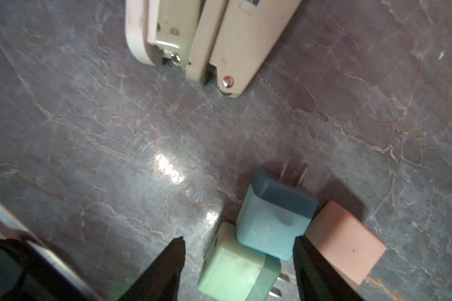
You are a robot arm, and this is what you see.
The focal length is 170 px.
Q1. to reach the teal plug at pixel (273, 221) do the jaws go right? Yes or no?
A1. yes

